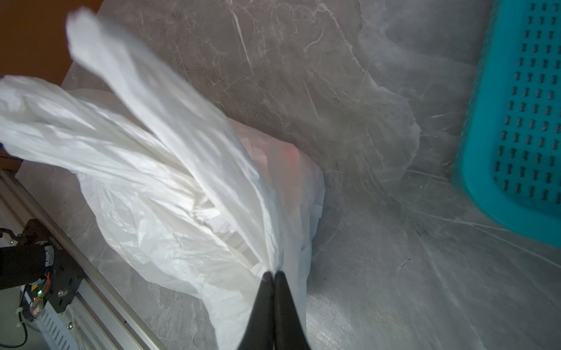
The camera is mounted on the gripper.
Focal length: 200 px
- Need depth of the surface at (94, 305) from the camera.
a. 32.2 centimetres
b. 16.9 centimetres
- a. 32.2 centimetres
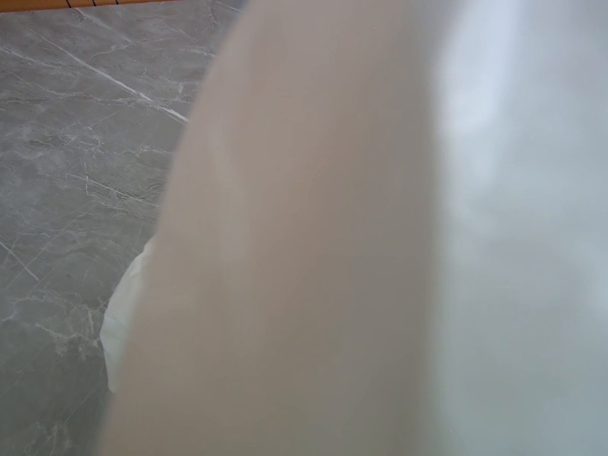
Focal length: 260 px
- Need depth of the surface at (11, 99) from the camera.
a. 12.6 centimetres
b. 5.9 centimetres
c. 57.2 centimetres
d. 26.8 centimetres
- d. 26.8 centimetres
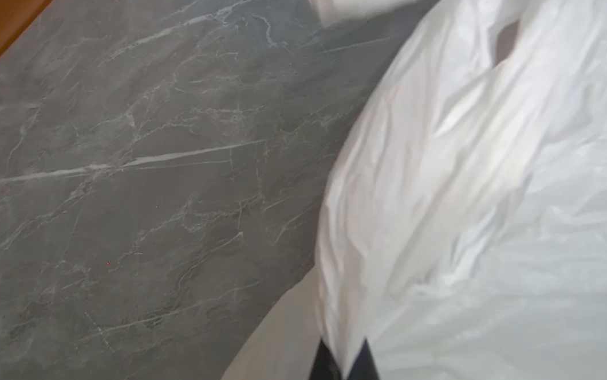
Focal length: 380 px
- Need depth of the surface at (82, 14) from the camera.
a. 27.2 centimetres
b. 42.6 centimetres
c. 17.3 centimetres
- b. 42.6 centimetres
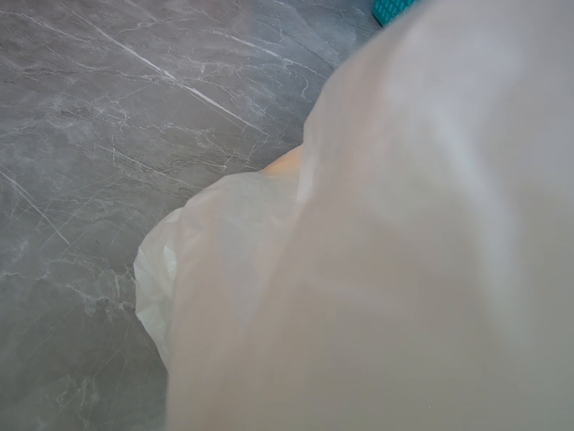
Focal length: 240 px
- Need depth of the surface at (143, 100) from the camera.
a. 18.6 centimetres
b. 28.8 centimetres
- b. 28.8 centimetres
